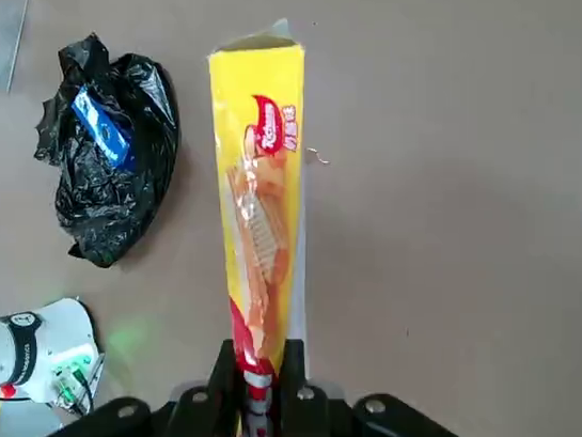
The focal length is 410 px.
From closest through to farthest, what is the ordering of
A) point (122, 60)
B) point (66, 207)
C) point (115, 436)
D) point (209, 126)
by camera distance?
point (115, 436) < point (209, 126) < point (122, 60) < point (66, 207)

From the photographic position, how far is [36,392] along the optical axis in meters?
0.770

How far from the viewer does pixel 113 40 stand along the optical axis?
79.9 cm

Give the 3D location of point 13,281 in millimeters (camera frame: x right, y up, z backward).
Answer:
(-652, -148, -962)

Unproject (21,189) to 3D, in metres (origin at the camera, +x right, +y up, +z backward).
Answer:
(-0.623, 0.067, -0.946)

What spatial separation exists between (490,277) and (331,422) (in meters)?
0.468

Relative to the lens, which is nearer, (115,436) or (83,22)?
(115,436)

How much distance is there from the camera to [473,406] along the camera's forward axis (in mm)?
515

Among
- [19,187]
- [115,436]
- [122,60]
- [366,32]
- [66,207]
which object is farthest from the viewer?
[19,187]

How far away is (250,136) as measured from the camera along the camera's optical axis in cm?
10.9

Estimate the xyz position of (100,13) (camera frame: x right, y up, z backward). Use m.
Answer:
(-0.382, 0.412, -0.816)

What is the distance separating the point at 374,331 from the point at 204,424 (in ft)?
1.647

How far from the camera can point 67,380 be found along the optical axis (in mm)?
778

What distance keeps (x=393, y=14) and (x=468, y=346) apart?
17.59 inches

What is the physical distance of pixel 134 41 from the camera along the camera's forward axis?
30.49 inches

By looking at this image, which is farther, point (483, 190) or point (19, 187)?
point (19, 187)

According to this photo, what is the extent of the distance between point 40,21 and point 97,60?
373 mm

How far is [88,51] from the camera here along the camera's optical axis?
27.06 inches

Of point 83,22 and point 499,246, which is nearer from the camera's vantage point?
point 499,246

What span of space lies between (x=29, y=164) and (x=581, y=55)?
103.8 centimetres

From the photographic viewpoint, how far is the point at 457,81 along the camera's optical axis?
20.47 inches

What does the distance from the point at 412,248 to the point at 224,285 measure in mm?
311

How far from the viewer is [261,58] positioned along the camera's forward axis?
0.350ft
